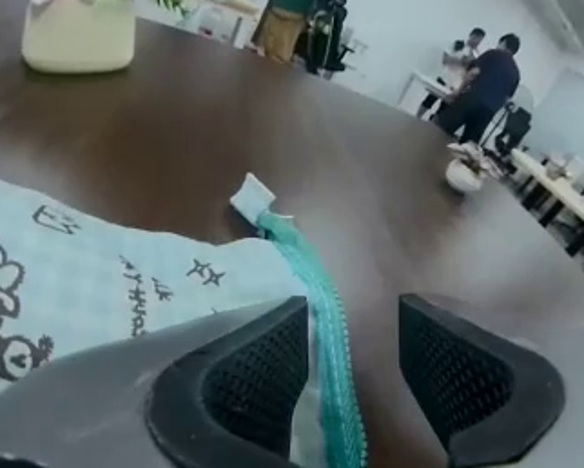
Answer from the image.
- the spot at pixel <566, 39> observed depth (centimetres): 243.0
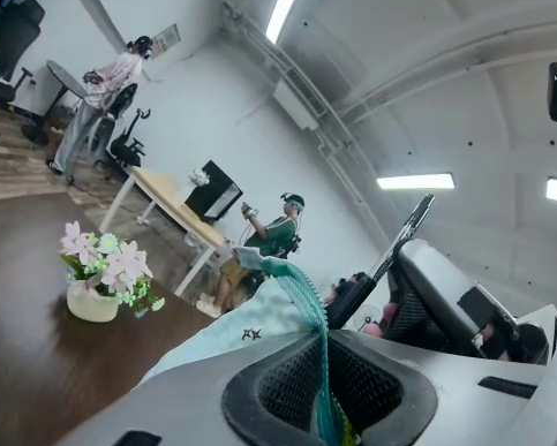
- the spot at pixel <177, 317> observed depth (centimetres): 50.3
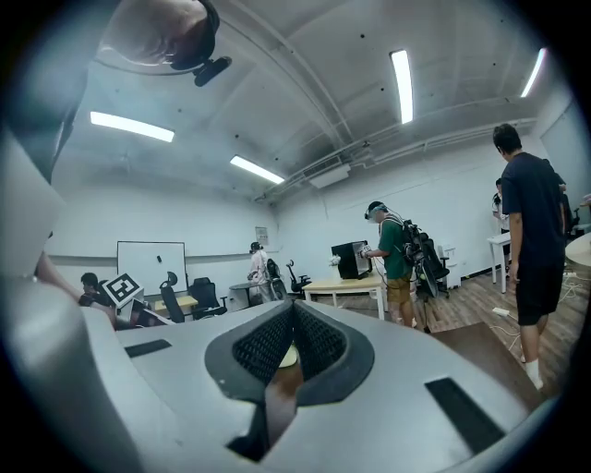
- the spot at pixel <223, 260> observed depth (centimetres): 301.1
